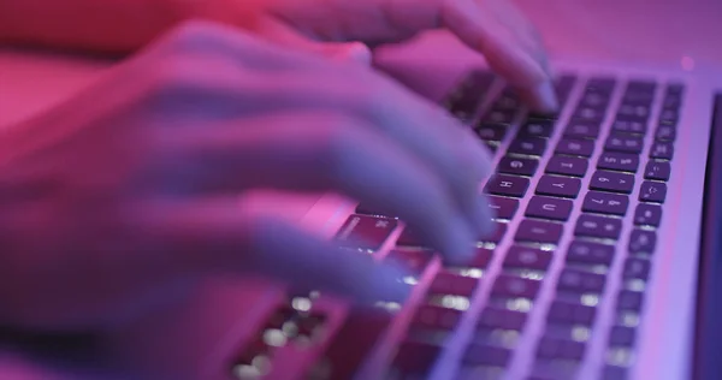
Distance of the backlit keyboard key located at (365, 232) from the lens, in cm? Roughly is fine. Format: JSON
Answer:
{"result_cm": 34}
